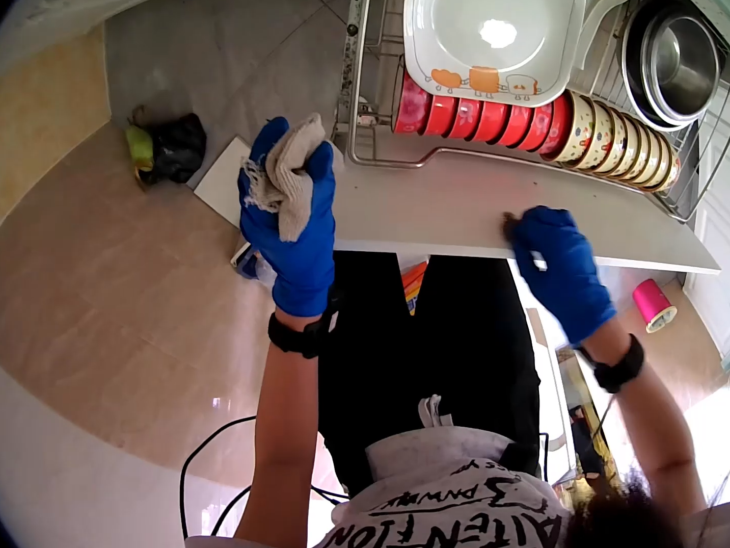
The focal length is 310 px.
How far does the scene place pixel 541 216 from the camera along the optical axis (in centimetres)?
25.7

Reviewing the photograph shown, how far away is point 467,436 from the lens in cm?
29.9

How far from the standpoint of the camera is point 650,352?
135.2 cm

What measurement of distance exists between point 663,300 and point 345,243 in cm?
214.9

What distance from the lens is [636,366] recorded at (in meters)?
0.188

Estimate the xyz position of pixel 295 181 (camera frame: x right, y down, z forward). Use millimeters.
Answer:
(-43, -56, 183)

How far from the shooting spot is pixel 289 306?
272mm

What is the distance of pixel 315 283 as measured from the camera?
26.4cm

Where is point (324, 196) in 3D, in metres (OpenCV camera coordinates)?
(-0.030, -0.055, 0.219)

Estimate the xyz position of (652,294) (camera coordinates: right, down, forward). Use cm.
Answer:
(179.2, 13.8, 135.1)

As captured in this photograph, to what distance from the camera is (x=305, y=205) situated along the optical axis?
199 mm

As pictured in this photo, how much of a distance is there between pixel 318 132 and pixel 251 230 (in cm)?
8.5

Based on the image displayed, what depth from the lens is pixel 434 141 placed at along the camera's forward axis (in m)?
0.406

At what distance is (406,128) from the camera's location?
1.170 ft
